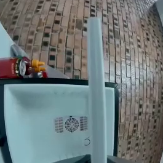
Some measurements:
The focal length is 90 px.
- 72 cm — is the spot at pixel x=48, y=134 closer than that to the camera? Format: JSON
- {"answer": true}
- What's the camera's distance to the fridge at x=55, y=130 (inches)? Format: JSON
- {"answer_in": 18.0}
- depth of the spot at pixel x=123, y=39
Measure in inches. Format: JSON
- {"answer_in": 35.8}
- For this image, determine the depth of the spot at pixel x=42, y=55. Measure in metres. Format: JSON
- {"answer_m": 0.681}
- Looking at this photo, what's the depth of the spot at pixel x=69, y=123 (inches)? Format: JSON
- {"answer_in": 18.8}
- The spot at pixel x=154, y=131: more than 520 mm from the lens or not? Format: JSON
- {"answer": true}
